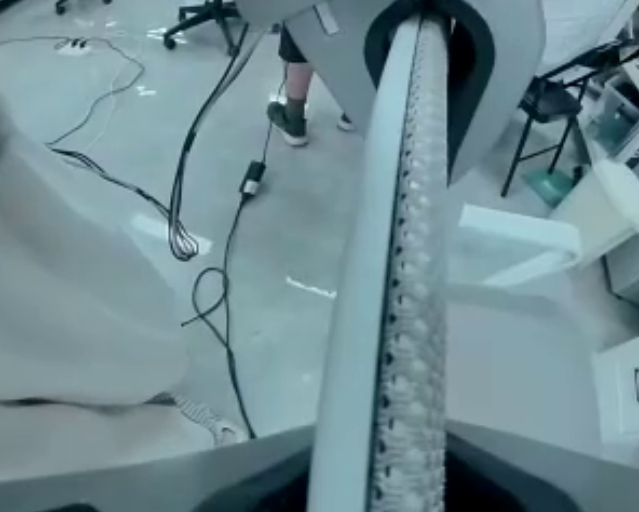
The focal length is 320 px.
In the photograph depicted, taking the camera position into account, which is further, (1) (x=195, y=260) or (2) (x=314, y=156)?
(2) (x=314, y=156)

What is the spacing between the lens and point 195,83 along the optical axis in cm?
143.4

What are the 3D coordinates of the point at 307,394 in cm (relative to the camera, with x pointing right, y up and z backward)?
(-4.0, -36.0, -82.5)

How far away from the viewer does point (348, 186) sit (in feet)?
3.844

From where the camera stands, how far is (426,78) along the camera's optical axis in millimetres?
97

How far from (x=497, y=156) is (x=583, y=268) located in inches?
25.58

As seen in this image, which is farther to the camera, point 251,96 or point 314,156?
point 251,96

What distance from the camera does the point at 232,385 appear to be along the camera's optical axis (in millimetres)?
831

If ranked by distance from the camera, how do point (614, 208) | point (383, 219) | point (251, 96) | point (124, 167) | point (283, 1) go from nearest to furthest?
point (383, 219) → point (283, 1) → point (614, 208) → point (124, 167) → point (251, 96)

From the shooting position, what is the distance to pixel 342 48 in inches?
4.44

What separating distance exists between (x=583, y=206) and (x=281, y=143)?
3.886 feet

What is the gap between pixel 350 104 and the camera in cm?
13.2

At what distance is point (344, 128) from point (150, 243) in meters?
0.844

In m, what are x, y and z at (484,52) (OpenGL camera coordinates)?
(0.058, 0.077, -0.098)

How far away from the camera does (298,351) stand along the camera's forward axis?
882 millimetres

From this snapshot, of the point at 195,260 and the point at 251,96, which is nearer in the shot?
the point at 195,260

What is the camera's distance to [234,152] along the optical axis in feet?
4.035

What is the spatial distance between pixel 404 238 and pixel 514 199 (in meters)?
1.416

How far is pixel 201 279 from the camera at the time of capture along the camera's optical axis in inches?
38.50

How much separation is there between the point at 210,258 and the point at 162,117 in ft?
2.428

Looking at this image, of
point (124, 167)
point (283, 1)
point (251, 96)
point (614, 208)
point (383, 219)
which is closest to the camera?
point (383, 219)

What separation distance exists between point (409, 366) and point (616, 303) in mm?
1526

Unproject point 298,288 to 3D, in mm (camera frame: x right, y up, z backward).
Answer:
(-62, -96, -974)
